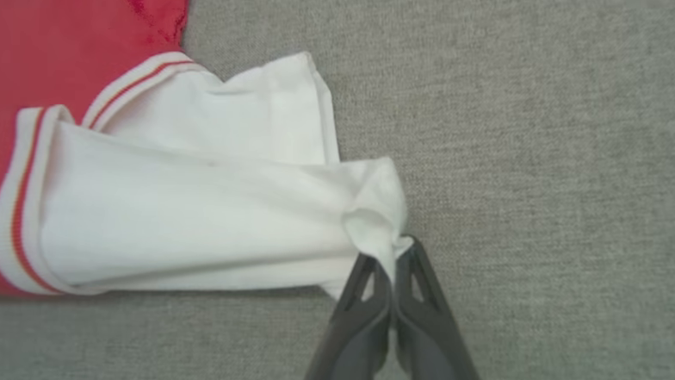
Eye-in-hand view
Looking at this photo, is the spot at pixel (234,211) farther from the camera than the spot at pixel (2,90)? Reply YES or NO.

NO

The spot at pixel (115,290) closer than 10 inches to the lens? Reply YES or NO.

YES

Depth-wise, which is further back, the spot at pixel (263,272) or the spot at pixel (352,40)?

The spot at pixel (352,40)

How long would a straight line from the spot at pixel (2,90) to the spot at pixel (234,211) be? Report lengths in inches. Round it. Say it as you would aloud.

Six inches

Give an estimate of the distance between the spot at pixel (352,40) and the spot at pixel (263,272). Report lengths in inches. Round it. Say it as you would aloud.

Four inches

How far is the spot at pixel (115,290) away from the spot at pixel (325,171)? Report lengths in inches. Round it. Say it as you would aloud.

Four inches

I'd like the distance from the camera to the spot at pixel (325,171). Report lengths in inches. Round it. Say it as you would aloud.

Five inches

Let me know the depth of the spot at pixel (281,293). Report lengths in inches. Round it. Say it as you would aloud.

Five inches

